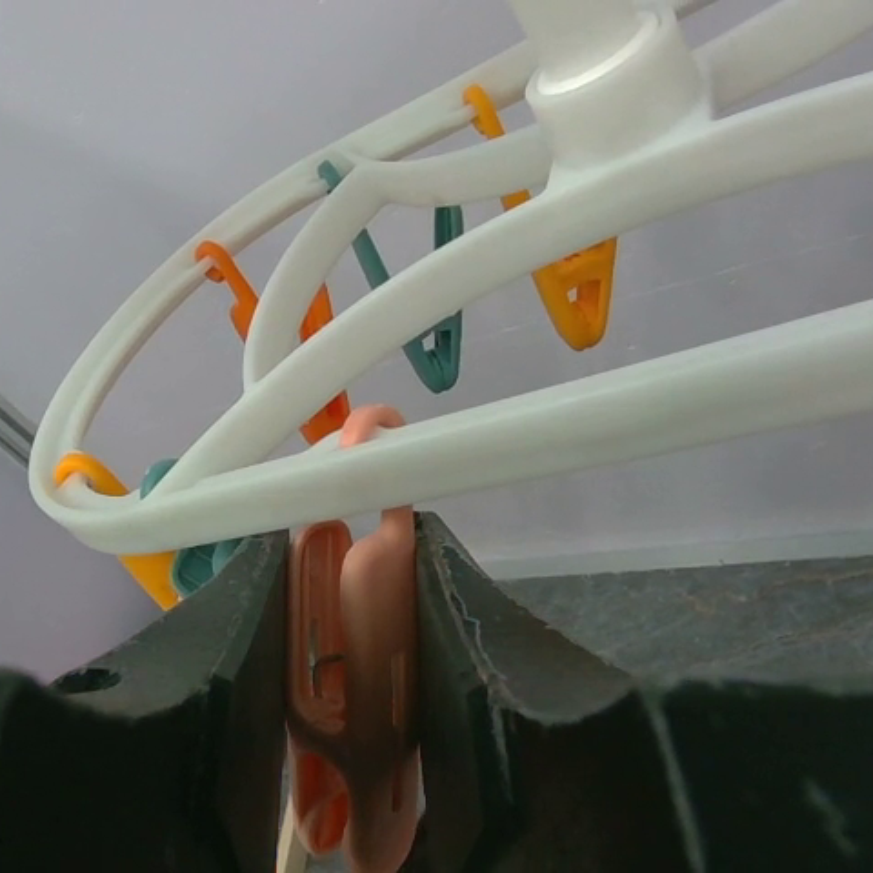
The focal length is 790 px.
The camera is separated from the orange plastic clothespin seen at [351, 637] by 11.8 centimeters.
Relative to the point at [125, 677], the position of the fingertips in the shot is higher.
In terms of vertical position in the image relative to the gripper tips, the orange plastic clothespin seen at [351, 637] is further down.
